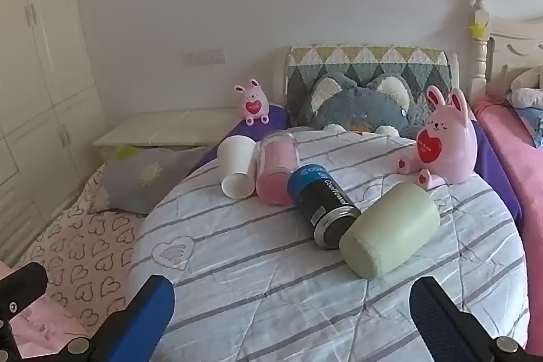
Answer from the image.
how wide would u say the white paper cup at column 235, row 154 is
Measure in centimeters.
Approximately 5.8 centimeters
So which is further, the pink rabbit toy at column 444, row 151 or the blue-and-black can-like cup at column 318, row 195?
The pink rabbit toy
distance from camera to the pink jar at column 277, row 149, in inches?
Approximately 19.4 inches
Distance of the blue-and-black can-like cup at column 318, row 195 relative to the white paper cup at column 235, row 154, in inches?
Approximately 7.1 inches
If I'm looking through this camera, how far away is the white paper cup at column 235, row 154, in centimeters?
Approximately 50.0 centimeters
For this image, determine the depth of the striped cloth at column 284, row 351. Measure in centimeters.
Approximately 27.6 centimeters
